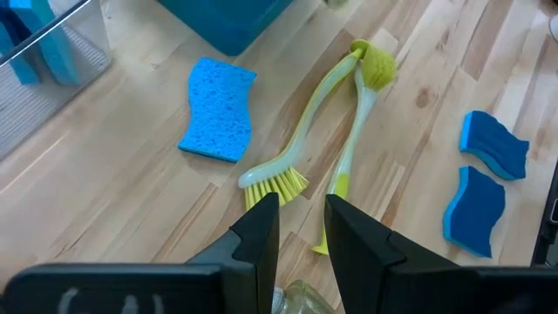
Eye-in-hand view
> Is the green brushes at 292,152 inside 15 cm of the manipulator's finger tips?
no
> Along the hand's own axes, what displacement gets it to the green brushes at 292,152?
0.2 cm right, 4.2 cm down, 19.4 cm forward
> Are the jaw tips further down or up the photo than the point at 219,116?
down
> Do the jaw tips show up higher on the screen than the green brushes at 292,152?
no
